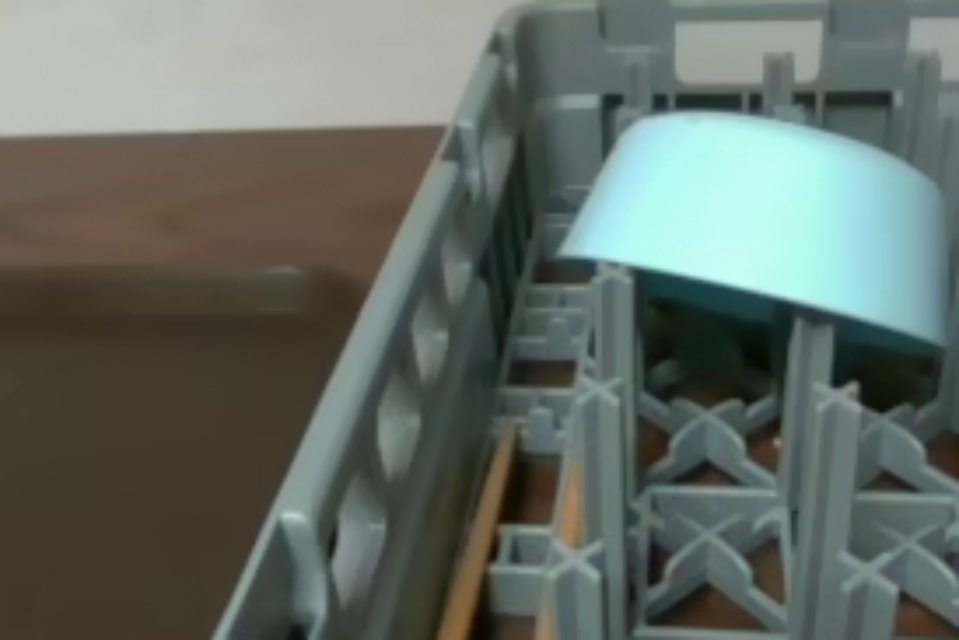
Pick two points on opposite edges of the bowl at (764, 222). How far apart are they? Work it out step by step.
True size ≈ 9.8 cm
Opposite edges: (597, 182), (946, 257)
Apparent size = √((946 − 597)² + (257 − 182)²) = 357 px
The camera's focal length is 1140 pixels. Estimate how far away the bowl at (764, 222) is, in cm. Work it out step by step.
Distance = focal length × true size ÷ apparent size = 1140 × 9.8 ÷ 357 = 31.3 cm
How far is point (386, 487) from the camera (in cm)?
26.8
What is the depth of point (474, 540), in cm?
32.1
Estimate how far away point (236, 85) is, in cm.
60.7
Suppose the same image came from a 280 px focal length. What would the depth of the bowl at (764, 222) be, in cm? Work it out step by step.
Distance = focal length × true size ÷ apparent size = 280 × 9.8 ÷ 357 = 7.7 cm
